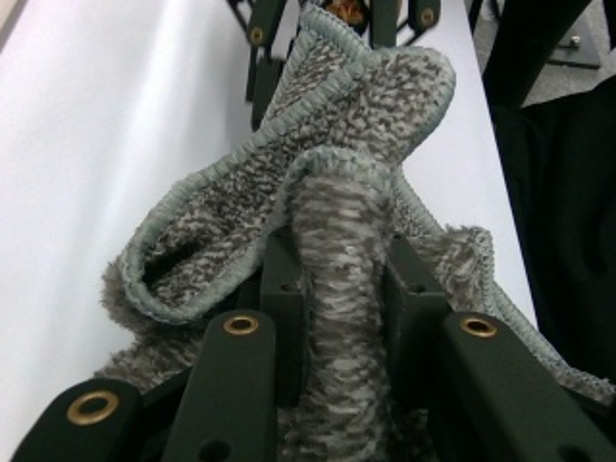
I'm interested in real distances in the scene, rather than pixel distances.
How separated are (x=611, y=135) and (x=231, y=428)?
0.406 m

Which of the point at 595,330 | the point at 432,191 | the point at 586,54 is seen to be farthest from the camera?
the point at 586,54

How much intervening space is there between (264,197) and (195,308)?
0.034 metres

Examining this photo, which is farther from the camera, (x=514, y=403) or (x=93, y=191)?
(x=93, y=191)

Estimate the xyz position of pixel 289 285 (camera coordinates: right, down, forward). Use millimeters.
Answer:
(-3, 10, 77)

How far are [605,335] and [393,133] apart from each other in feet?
0.830

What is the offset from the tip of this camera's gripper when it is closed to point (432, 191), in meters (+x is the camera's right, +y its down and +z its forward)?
(0.064, -0.030, 0.125)

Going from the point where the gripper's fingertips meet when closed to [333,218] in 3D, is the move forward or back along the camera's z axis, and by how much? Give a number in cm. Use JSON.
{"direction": "back", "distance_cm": 2.7}

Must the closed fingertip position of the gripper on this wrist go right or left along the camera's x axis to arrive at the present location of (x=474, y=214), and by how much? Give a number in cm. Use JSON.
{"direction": "right", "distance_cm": 8.6}

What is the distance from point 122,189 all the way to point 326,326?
176mm

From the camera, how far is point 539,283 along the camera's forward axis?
0.985ft

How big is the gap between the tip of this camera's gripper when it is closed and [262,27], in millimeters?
115

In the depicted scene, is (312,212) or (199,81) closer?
(312,212)

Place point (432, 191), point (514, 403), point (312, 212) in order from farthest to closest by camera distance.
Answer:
point (432, 191) > point (312, 212) > point (514, 403)

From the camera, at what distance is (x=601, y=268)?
281 millimetres

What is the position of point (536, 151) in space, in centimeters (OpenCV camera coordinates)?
(19.7, -6.9, 36.5)

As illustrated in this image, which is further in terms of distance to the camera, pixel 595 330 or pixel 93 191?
pixel 595 330

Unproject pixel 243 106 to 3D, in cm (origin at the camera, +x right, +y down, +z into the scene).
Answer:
(-3.9, -7.4, 24.8)

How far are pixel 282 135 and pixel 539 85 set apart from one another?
1330 mm

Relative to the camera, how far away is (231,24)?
0.902 ft

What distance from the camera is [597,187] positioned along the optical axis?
319 millimetres

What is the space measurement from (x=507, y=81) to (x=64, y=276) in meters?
0.493

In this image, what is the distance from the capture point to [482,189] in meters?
0.243

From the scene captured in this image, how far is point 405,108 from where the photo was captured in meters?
0.095

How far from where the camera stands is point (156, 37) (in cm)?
26.3

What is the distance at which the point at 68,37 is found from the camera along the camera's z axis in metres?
0.254

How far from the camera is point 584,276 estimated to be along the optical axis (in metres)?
0.281
